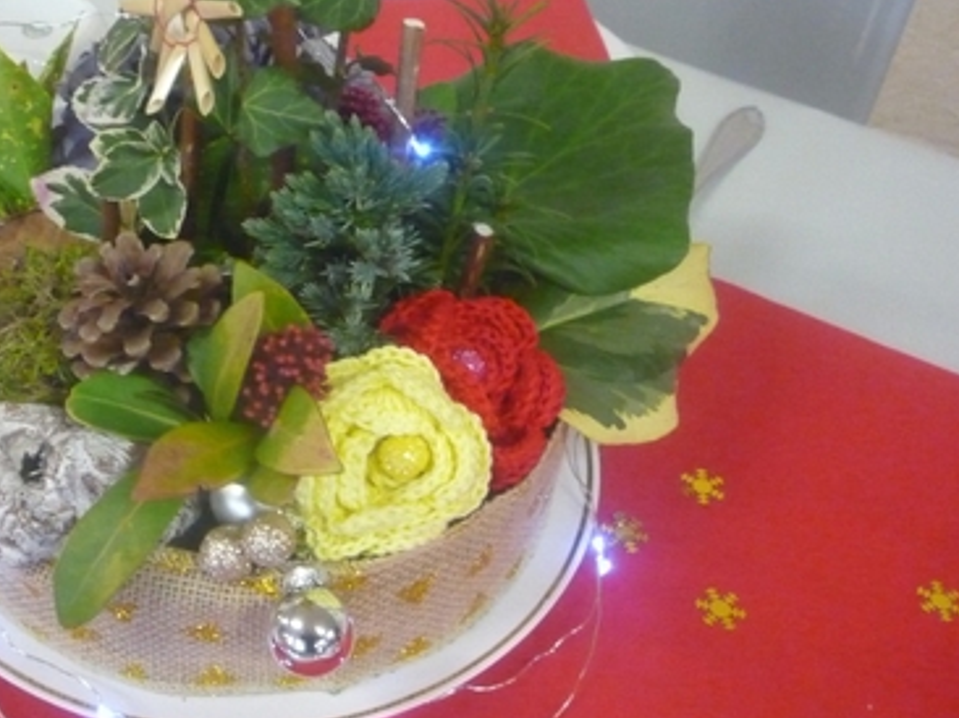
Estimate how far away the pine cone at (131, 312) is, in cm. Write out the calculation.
Edge pixels: (60, 310), (220, 310)
Real span ≈ 5.7 cm
Apparent span = 220 - 60 = 160 px
Focal length ≈ 1360 px
Distance = focal length × real span / apparent span = 1360 × 5.7 / 160 = 48.5 cm
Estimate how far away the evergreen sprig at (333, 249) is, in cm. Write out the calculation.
Edge pixels: (438, 157), (315, 323)
Real span ≈ 7.2 cm
Apparent span = √((438 - 315)² + (323 - 157)²) = 207 px
Distance = focal length × real span / apparent span = 1360 × 7.2 / 207 = 47.3 cm
